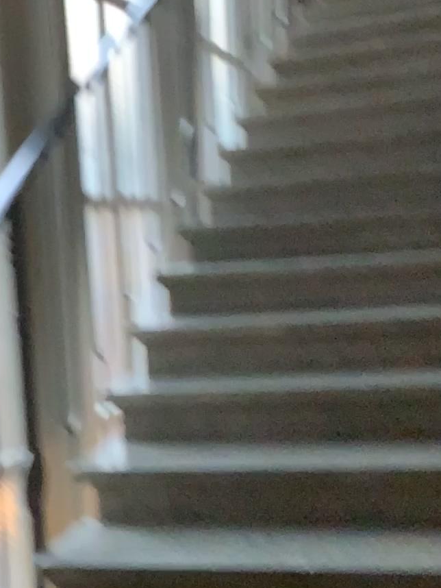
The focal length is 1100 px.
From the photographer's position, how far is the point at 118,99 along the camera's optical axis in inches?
155

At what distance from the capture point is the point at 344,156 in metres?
4.41

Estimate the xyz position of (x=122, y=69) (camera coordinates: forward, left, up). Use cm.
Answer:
(397, 35, 81)

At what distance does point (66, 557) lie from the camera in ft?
8.65

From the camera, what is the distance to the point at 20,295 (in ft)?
12.1

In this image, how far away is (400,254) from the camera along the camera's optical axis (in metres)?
3.71

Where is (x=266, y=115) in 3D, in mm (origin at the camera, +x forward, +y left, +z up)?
(4971, -206, 802)

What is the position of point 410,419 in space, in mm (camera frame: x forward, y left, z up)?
(2955, -499, -328)

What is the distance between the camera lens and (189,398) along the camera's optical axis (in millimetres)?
3272

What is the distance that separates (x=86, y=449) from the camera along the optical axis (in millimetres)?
3658

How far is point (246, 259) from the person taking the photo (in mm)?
3955

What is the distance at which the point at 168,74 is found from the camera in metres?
4.65
